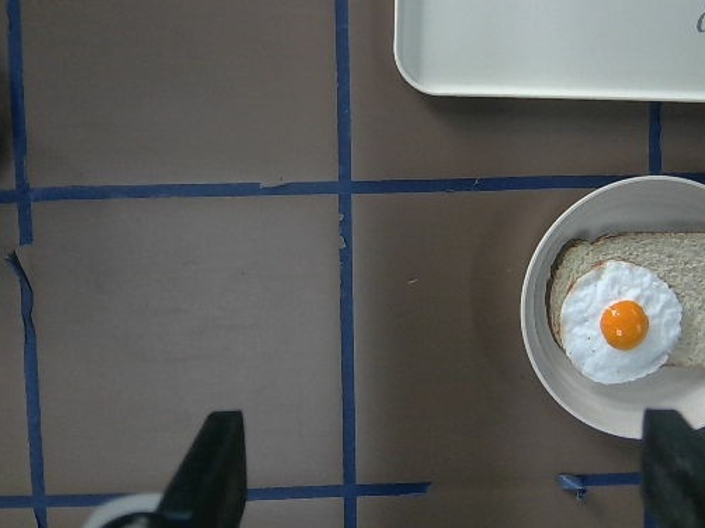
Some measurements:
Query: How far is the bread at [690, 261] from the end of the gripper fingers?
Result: 398 millimeters
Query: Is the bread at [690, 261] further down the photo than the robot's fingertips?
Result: no
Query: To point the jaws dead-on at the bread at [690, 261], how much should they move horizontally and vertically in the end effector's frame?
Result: 215 millimeters to the right / 32 millimeters down
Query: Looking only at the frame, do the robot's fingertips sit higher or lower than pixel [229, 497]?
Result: higher
